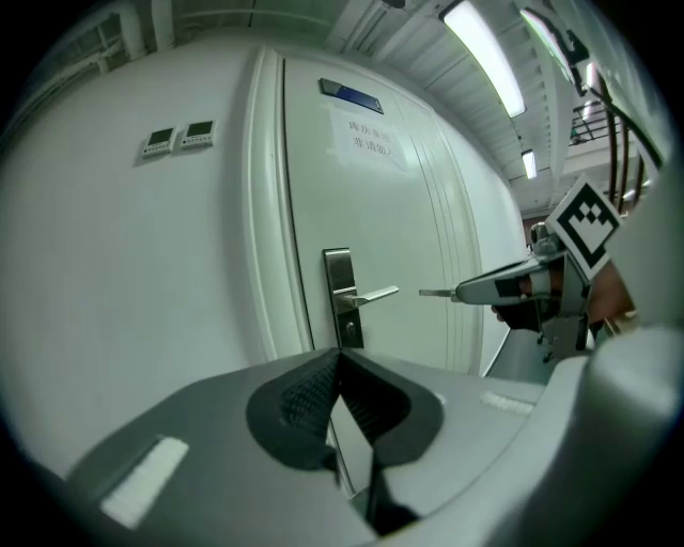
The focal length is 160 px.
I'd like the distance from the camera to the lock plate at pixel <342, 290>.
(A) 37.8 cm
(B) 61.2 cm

(A)

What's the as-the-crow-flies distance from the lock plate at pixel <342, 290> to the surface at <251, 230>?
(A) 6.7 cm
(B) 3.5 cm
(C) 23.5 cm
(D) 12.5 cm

(C)

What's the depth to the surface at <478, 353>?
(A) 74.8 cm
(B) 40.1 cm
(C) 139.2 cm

(A)

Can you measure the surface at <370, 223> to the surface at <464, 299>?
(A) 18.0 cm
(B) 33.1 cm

(B)

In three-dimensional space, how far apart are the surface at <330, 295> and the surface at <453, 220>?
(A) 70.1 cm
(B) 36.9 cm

(A)

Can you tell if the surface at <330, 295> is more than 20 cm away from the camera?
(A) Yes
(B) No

(A)

